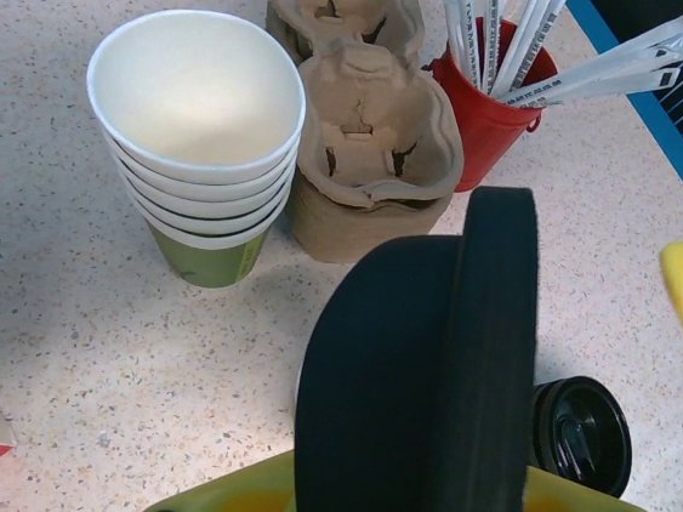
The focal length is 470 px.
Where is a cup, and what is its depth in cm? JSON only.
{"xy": [194, 90], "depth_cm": 22.8}
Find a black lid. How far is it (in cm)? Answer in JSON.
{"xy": [582, 443], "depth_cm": 34.9}
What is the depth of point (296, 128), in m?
0.207
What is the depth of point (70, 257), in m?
0.322
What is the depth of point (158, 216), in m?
0.231
